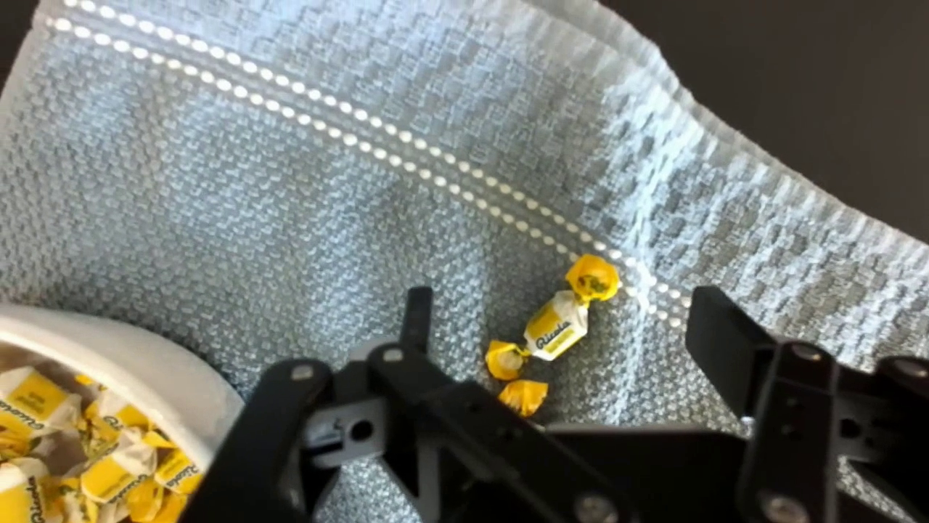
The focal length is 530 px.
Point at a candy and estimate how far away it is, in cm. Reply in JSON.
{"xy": [40, 407], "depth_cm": 16.3}
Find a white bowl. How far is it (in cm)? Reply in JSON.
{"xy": [131, 360], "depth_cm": 12.2}
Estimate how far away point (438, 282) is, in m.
0.182
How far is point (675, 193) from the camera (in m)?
0.190
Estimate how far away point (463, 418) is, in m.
0.090
